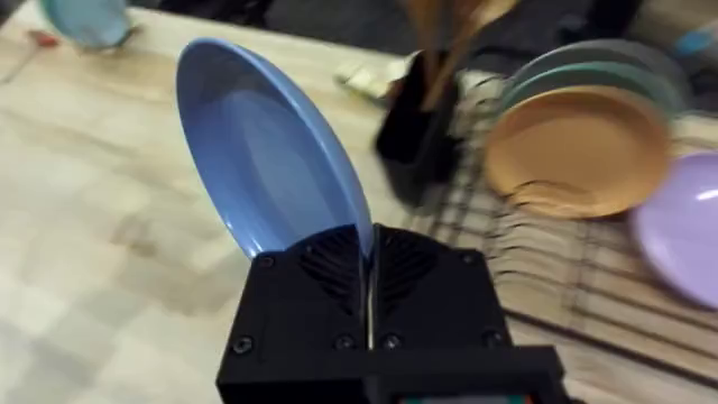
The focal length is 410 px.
The distance from the camera to the spot at x=468, y=97 comes out to 587 mm.
Measured from the camera, the spot at x=278, y=51 sits behind the spot at x=424, y=89 by 208 mm.
The camera sees the orange plate at x=572, y=152 at a depth of 440 mm.
Along the camera's viewing axis, the spot at x=221, y=288 is 518 mm out.
The Euclidean distance from the orange plate at x=572, y=152 to the spot at x=221, y=288 measures 443 mm.
The spot at x=254, y=288 sits 146 mm from the camera.
In this image, the depth of the spot at x=15, y=210 is roughly 620 mm.
The picture puts the spot at x=683, y=321 at a depth of 432 mm.
